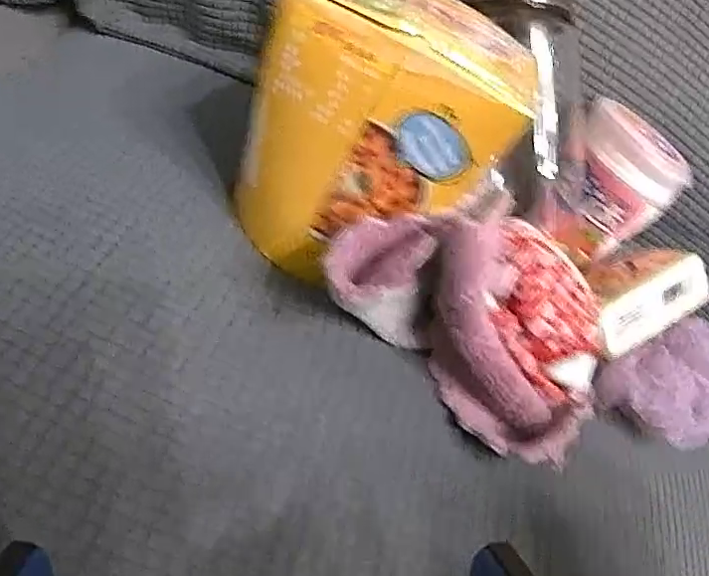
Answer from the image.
Q: the depth at the surface at [619, 468]? Answer in a sentence.
A: The camera is 0.258 metres from the surface at [619, 468].
Q: How much distance separates the camera from the surface at [446, 59]? Answer in a sentence.
A: The depth is 0.183 metres.
Q: How far does the surface at [19, 40] lie from the point of view of this shot? Tell me briefly.
A: Looks like 0.298 metres.
Q: So which is further, the surface at [362, 50] or the surface at [649, 375]? Tell me briefly.
A: Looks like the surface at [649, 375].
Q: the depth at the surface at [247, 63]? Answer in a sentence.
A: It's about 0.349 metres away.
Q: How much distance separates the camera from the surface at [279, 274]? Answer in a sentence.
A: The camera is 0.241 metres from the surface at [279, 274].
